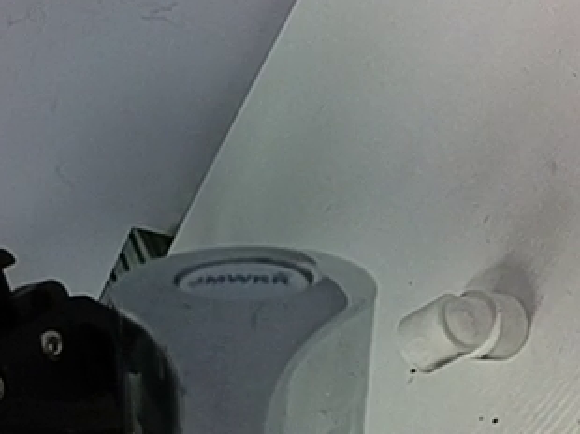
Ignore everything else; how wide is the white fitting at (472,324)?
1.3 inches.
